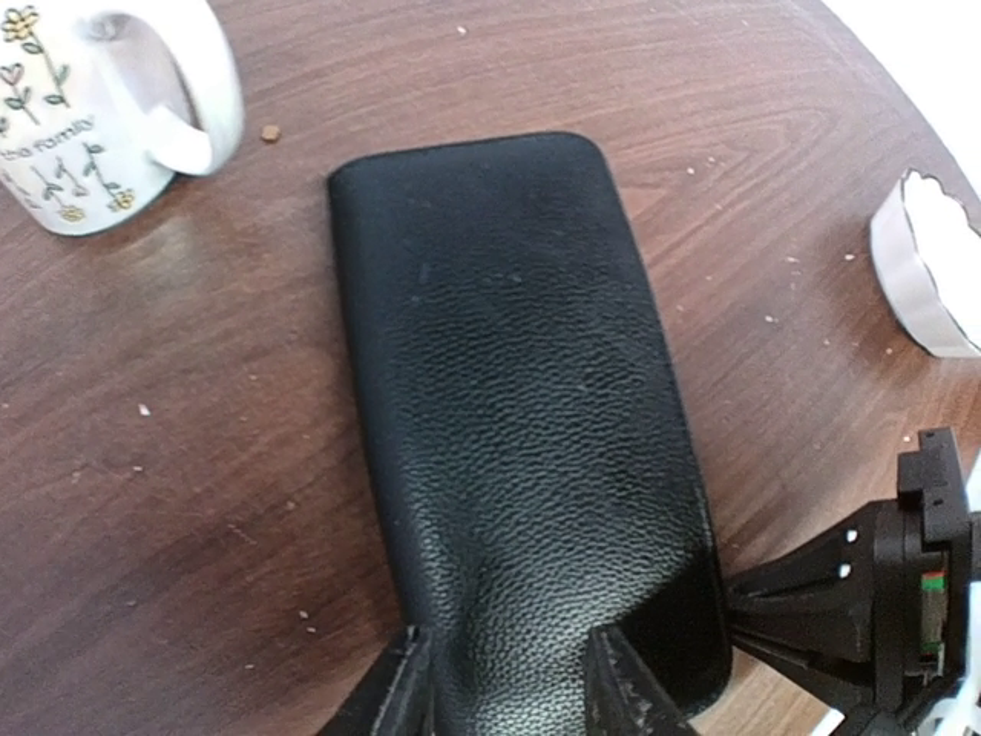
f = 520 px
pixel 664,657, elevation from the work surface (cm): 4.0
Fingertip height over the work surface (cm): 8.1
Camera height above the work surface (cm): 18.1
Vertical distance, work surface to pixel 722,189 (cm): 0.0
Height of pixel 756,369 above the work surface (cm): 0.0
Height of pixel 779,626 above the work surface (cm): 5.1
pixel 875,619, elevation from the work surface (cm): 8.8
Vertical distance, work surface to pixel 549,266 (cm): 3.9
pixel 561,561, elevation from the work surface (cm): 3.7
